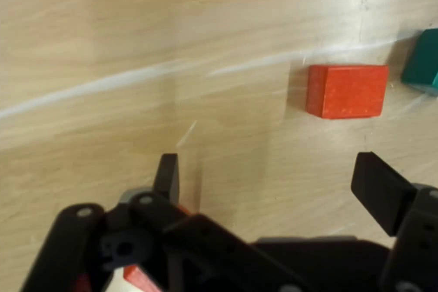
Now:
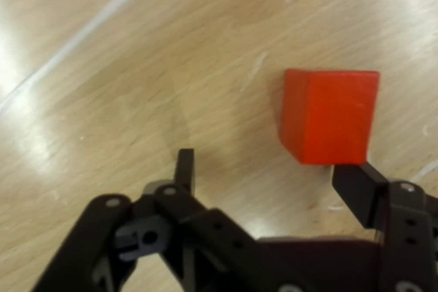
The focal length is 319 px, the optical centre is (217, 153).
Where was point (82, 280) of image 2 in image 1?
on the gripper
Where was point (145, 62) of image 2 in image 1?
[54, 150]
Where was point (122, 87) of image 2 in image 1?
[25, 164]
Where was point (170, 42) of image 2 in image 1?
[83, 142]
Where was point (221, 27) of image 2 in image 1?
[131, 145]
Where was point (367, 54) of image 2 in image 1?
[238, 200]
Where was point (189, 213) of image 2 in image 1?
on the gripper
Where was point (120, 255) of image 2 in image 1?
on the gripper
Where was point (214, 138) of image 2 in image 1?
hidden
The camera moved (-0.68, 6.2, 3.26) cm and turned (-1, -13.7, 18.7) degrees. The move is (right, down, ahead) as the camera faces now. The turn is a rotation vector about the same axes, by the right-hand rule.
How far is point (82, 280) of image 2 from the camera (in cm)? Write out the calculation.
Same point in image 1: it moves with the camera, so can't triangulate
Depth by eye ≈ 7.7 cm
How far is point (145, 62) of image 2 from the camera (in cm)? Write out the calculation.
Same point in image 1: (54, 150)
Lens distortion: small
Without the rotation = (54, 150) rotated by (1, 13.7, -18.7) degrees = (146, 181)
Disparity in y = 181 - 62 = 119 px
Pixels from centre = 181 - 153 = 28 px
Depth = (focal length × move down - pixels from centre × move ahead) / disparity = (319 × 6.2 - 28 × 3.26) / 119 = (1977.8 - 91.28) / 119 = 1886.52 / 119 = 15.9 cm
